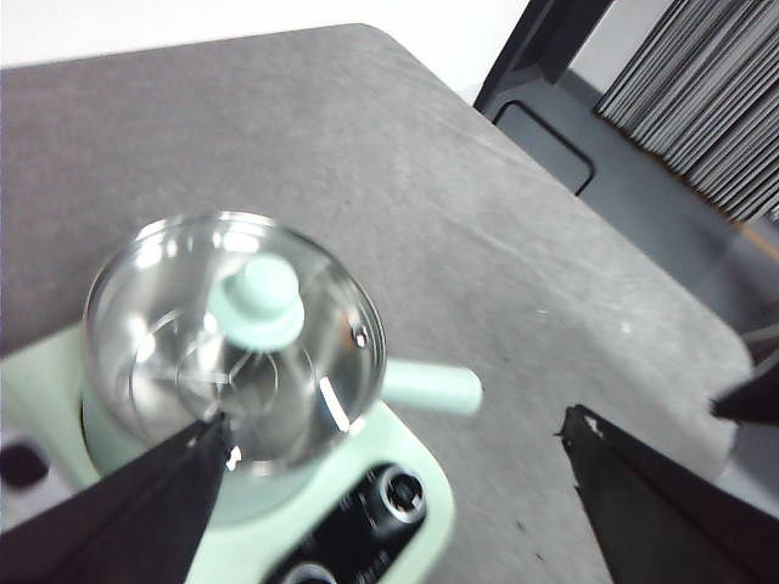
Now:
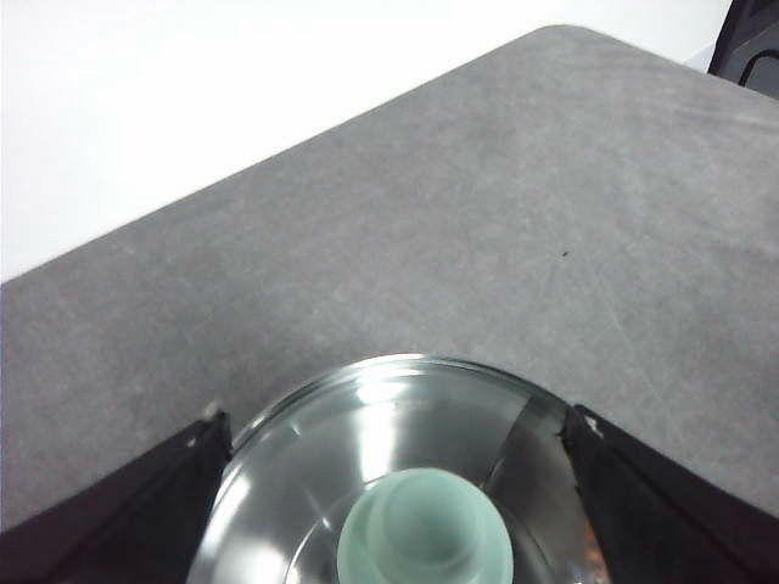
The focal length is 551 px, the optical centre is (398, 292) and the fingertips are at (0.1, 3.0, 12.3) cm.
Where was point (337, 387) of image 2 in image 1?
[209, 226]
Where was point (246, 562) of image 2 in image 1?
[131, 320]
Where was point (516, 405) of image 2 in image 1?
[321, 265]
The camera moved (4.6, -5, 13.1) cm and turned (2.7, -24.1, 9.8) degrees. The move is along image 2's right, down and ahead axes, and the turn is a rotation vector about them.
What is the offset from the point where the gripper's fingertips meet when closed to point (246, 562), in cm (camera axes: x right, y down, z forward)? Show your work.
Same point in image 1: (131, 320)
Lens distortion: small
Corrected for the turn = (131, 320) rotated by (-2.7, 24.1, -9.8) degrees = (389, 364)
Shift in y = 364 − 562 = -198 px
Pixels from centre = 364 − 292 = 72 px
Depth = (focal length × move down − pixels from centre × move ahead) ÷ shift = (551 × (-5) − 72 × 13.1) ÷ (-198) = (-2755 − 943.2) ÷ (-198) = -3698.2 ÷ (-198) = 18.7 cm
Right of the camera = (x − centre x) × depth ÷ focal length = (246 − 398) × 18.7 ÷ 551 = -5.2 cm
Down from the camera = (y − centre y) × depth ÷ focal length = (562 − 292) × 18.7 ÷ 551 = 9.2 cm
Offset = (right, down, depth) − fingertips = (-5.2, 9.2, 18.7) − (0.1, 3.0, 12.3) = (-5.3, 6.2, 6.4) cm
Between the fingers? no
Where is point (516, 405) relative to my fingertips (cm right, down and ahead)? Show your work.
Same point in image 1: (321, 265)
Lens distortion: small
Corrected for the turn = (321, 265) rotated by (-2.7, 24.1, -9.8) degrees = (555, 284)
Shift in y = 284 − 405 = -121 px
Pixels from centre = 284 − 292 = -8 px
Depth = (focal length × move down − pixels from centre × move ahead) ÷ shift = (551 × (-5) − (-8) × 13.1) ÷ (-121) = (-2755 − (-104.8)) ÷ (-121) = -2650.2 ÷ (-121) = 21.9 cm
Right of the camera = (x − centre x) × depth ÷ focal length = (516 − 398) × 21.9 ÷ 551 = 4.7 cm
Down from the camera = (y − centre y) × depth ÷ focal length = (405 − 292) × 21.9 ÷ 551 = 4.5 cm
Offset = (right, down, depth) − fingertips = (4.7, 4.5, 21.9) − (0.1, 3.0, 12.3) = (4.6, 1.5, 9.6) cm
Between the fingers? no
